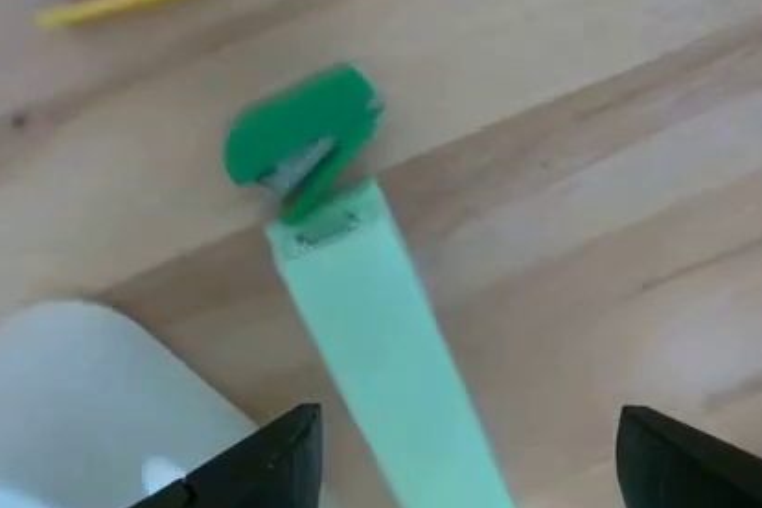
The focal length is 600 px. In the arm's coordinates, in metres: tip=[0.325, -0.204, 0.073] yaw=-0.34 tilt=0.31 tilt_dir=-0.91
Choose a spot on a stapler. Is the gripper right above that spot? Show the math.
Stapler: pixel (392, 396)
Where the gripper would land: (412, 324)
Error right in the image: about -0.007 m
Error up in the image: about -0.017 m
Image right, in the arm's axes = (cos(yaw), sin(yaw)) = (cos(-0.34), sin(-0.34)) = (0.943, -0.333)
Image up, in the arm's axes = (-sin(yaw), cos(yaw)) = (0.333, 0.943)
Move = error right * image right + error up * image up = -0.007 * (0.943, -0.333) + (-0.017) * (0.333, 0.943) = (-0.012, -0.014) m
New position = tip + move = (0.325, -0.204) + (-0.012, -0.014) = (0.313, -0.218) m
Length of the move = sqrt((-0.012)^2 + (-0.014)^2) = 0.018 m
Lined up (within 0.02 m)? 0.018 < 0.02, so yes
